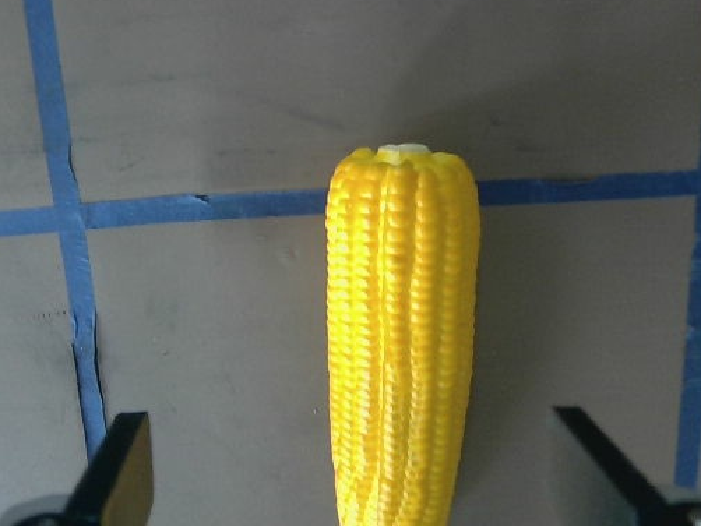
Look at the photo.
How far is the corn at (402,205) in front of your fingers, counting only the direction they point? Report lengths in m. Number only.
0.040
alignment move for the corn at (402,205)? Report lengths in m. Number only. Count right and down as positive.
[0.021, -0.050]
